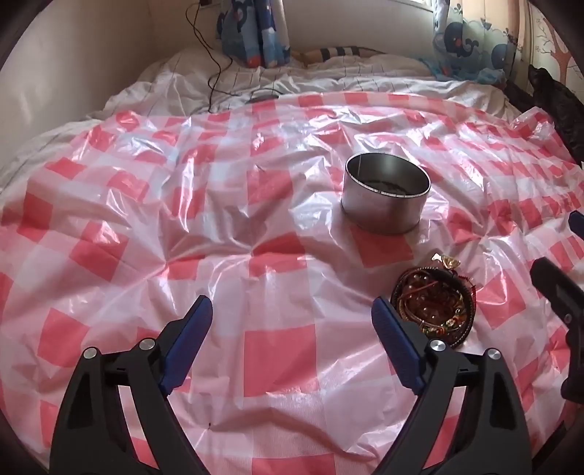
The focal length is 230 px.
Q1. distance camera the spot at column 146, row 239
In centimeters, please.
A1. 25.7 centimeters

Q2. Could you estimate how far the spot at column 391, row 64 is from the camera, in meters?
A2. 0.795 meters

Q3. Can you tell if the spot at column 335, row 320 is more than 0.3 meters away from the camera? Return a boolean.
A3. false

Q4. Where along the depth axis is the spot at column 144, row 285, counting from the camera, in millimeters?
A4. 231 millimeters

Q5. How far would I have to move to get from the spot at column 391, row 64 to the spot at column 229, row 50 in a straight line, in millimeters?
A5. 787 millimeters

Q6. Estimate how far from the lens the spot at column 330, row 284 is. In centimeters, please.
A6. 22.0 centimeters

